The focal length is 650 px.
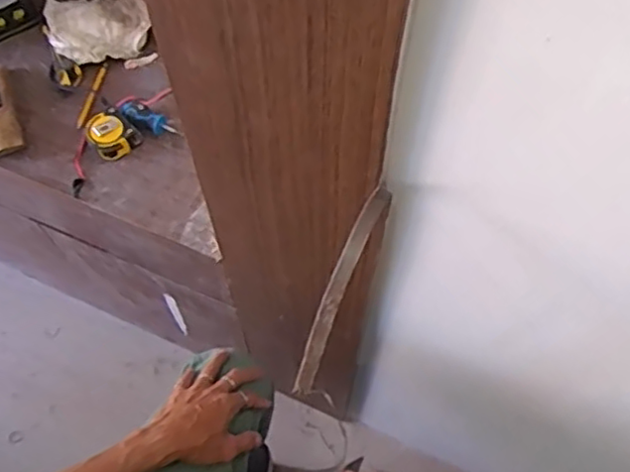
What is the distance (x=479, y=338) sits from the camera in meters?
0.722

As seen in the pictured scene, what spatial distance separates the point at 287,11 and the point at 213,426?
43.8 centimetres

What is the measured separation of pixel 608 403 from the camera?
0.743 meters

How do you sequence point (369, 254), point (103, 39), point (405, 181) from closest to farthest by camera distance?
point (405, 181) → point (369, 254) → point (103, 39)

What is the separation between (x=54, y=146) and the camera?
0.940 m

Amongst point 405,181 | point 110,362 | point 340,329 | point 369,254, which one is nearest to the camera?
point 405,181

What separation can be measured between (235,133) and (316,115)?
103 millimetres

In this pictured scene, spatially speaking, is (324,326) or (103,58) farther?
(103,58)

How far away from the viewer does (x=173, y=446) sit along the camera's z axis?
624mm

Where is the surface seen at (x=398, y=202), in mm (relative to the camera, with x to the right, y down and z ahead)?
(72, -29, 563)

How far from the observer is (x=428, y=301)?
2.359ft

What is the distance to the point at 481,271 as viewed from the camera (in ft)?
1.999

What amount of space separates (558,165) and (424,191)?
123 millimetres

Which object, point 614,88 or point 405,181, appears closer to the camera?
point 614,88

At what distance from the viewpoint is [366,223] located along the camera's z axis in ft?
1.602

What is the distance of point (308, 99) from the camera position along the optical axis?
1.538 feet

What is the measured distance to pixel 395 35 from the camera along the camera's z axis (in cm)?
38.3

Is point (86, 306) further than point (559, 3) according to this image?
Yes

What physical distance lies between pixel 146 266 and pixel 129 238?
0.096m

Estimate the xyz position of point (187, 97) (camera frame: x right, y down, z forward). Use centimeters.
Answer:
(-10.7, -11.5, 53.3)

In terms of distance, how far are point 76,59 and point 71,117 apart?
10.2 cm

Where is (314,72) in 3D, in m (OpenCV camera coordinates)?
(-0.001, -0.111, 0.438)

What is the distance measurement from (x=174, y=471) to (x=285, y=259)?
0.840 feet
